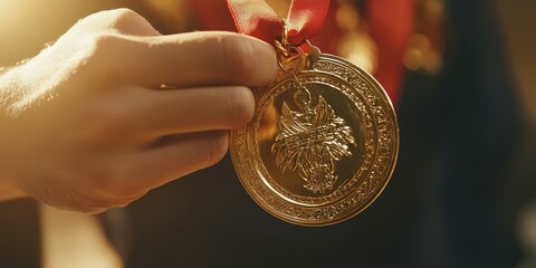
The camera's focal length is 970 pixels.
**Question:** Is the breadth of the gold medal smaller than 40 mm?
**Answer:** No.

